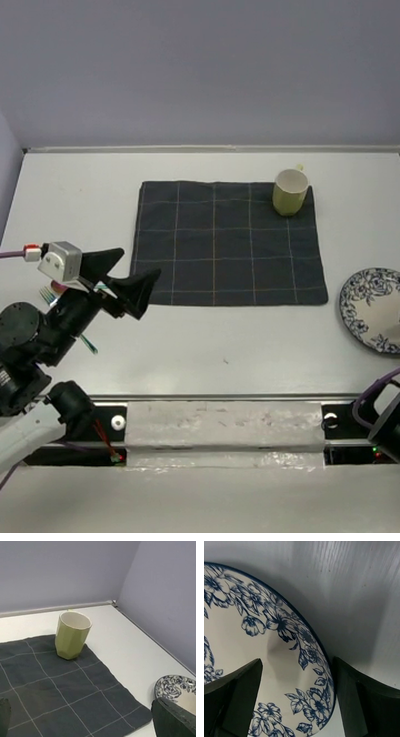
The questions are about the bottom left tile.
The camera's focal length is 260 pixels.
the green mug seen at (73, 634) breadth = 7.7 centimetres
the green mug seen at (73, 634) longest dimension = 12.6 centimetres
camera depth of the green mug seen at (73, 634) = 63.4 centimetres
